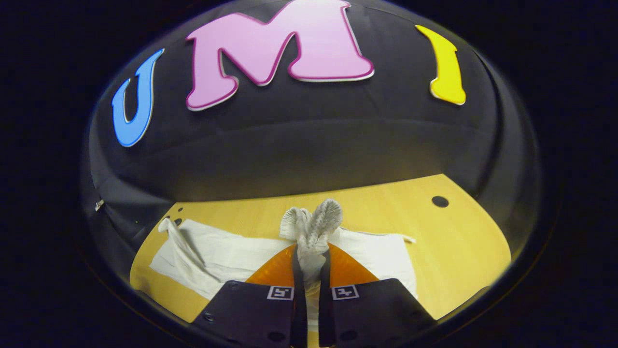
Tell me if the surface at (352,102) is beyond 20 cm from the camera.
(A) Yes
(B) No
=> (A)
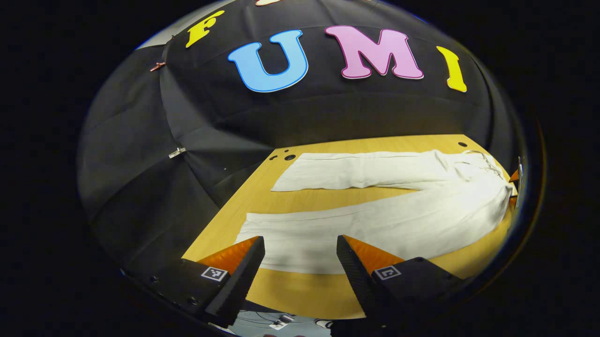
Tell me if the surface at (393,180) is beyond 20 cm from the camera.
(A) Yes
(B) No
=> (A)
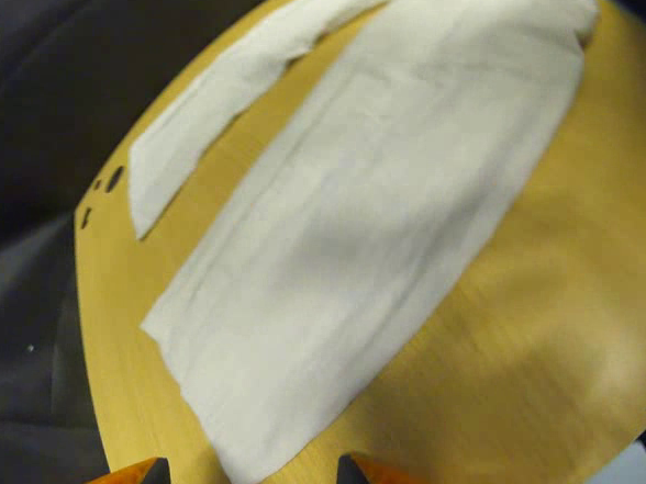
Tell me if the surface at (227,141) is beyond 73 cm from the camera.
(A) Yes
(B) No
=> (B)
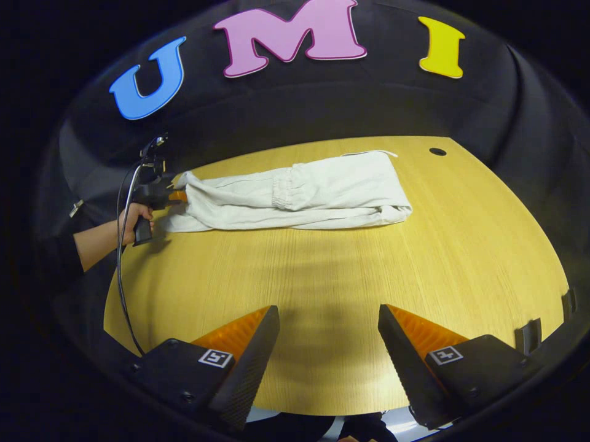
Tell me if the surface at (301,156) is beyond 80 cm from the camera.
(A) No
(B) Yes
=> (A)
